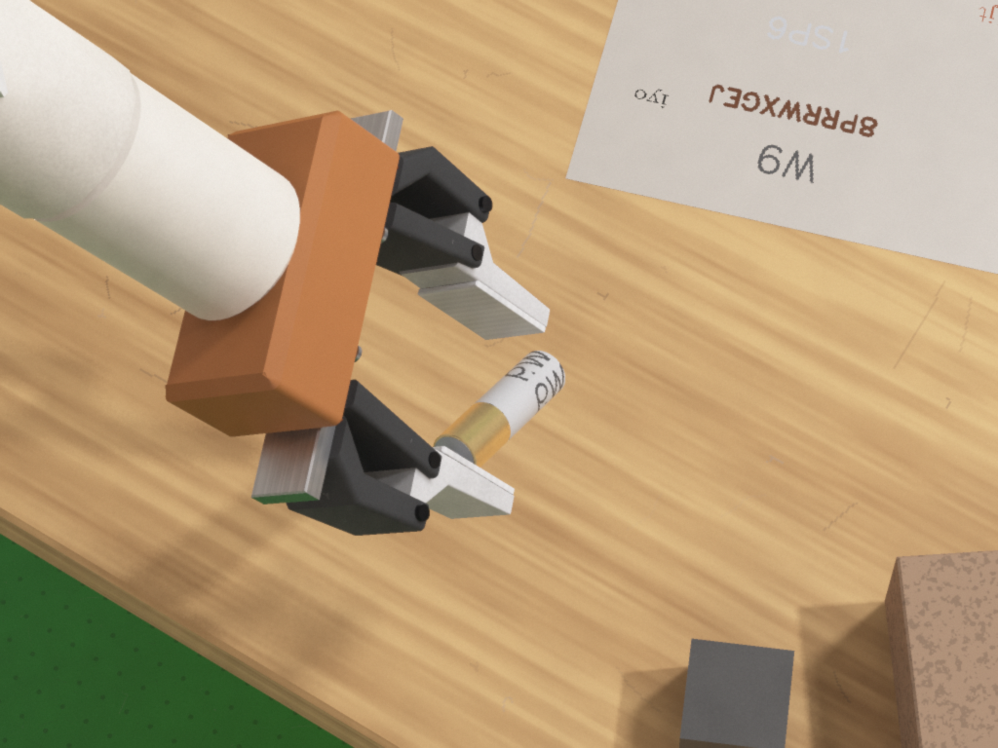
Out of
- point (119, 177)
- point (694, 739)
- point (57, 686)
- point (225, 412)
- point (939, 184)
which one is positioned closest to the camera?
point (119, 177)

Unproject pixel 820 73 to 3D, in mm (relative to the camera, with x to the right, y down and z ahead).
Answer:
(109, -102, 911)

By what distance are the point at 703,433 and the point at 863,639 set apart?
0.278 feet

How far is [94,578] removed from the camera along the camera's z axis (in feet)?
2.82

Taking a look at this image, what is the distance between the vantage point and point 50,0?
0.94 meters

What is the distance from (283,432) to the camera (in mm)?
691

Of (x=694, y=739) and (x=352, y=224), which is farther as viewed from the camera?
(x=694, y=739)

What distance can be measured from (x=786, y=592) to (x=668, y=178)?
0.494 ft

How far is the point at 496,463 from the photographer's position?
2.818ft

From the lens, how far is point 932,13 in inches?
36.18

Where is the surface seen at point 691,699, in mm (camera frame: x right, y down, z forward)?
(57, 97, 796)

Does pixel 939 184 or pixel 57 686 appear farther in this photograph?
pixel 57 686

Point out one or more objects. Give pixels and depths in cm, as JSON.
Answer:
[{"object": "battery", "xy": [504, 408], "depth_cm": 74.9}]

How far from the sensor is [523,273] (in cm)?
88.6

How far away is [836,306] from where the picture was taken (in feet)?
2.88

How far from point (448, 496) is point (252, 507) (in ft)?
0.47

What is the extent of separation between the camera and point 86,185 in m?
0.62

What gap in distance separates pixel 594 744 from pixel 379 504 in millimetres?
161
